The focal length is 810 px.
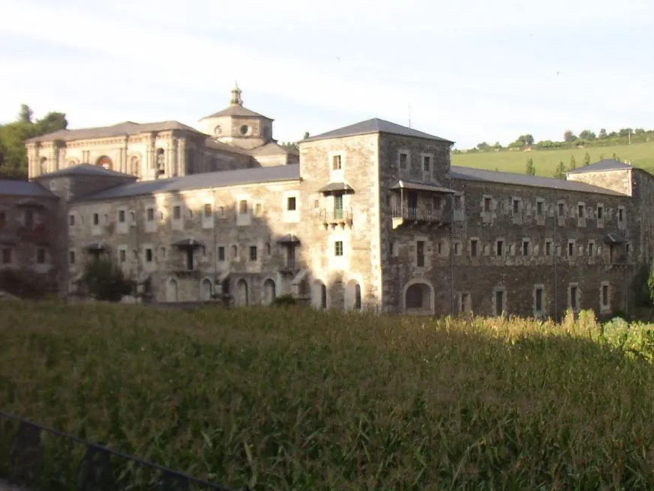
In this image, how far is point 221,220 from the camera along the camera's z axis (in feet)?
138

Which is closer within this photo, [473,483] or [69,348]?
[473,483]

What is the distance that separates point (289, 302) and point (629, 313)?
26.1m

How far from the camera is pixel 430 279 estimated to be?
124ft

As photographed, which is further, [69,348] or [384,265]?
[384,265]

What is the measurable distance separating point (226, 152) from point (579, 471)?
169 feet

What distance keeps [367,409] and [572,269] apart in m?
37.1

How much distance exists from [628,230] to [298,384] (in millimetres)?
42213

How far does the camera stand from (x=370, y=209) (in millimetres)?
36031

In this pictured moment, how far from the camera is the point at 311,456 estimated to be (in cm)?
1081

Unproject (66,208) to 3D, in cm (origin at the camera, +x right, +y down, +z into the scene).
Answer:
(-1585, -226, 5012)

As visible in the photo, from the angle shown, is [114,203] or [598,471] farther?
[114,203]

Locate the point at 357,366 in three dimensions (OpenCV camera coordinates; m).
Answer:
(0.58, 2.29, 15.33)

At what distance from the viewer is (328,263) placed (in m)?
37.7

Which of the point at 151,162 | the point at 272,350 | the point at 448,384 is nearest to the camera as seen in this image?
the point at 448,384

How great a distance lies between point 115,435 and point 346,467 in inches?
142

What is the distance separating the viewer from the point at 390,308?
1409 inches

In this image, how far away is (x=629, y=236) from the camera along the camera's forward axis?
50.3 meters

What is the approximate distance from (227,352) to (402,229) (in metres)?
20.4

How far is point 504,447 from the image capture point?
9.92 m

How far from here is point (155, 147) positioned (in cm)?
5536

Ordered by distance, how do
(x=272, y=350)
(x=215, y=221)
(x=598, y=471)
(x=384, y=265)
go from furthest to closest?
(x=215, y=221)
(x=384, y=265)
(x=272, y=350)
(x=598, y=471)

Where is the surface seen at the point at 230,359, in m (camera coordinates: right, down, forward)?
(-1.96, 2.33, 16.68)
